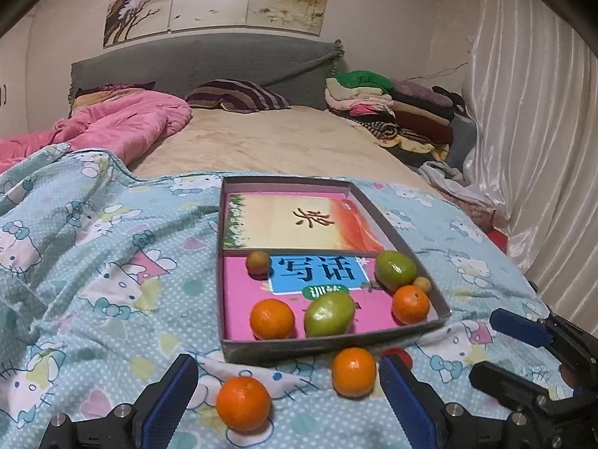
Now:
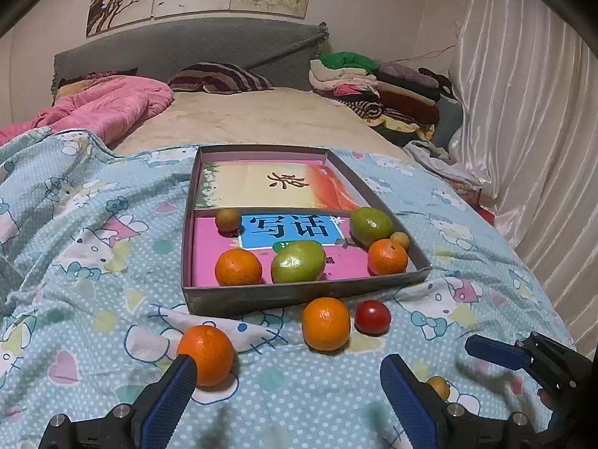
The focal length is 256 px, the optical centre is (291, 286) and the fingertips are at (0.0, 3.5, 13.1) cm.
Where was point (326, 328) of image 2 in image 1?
[354, 377]
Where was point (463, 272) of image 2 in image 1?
[479, 313]
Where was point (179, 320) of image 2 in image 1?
[216, 368]
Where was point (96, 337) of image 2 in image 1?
[134, 383]
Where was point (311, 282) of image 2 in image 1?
[342, 335]
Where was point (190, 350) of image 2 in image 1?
[232, 402]
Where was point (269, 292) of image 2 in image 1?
[302, 344]
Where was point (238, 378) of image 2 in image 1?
[273, 422]
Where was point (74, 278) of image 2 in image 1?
[103, 316]
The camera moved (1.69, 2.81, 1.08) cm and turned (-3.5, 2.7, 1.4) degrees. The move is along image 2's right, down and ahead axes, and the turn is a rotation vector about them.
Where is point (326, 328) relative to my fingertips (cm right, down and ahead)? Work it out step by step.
Match in image 1: (354, 377)
Lens distortion: too large to triangulate
Estimated depth ≈ 17.7 cm
Right of the camera = (x − centre x) × depth ÷ focal length = (326 − 291) × 17.7 ÷ 256 = 2.4 cm
Down from the camera = (y − centre y) × depth ÷ focal length = (328 − 286) × 17.7 ÷ 256 = 2.9 cm
Offset = (right, down, depth) − fingertips = (2.4, 2.9, 17.7) − (0.0, 3.5, 13.1) = (2.4, -0.6, 4.6) cm
Between the fingers? no
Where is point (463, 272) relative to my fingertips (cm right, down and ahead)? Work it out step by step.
Match in image 1: (479, 313)
Lens distortion: too large to triangulate
Estimated depth ≈ 25.8 cm
Right of the camera ≈ 20.8 cm
Down from the camera ≈ -1.7 cm
Offset = (right, down, depth) − fingertips = (20.8, -1.7, 25.8) − (0.0, 3.5, 13.1) = (20.8, -5.2, 12.7) cm
Between the fingers? no
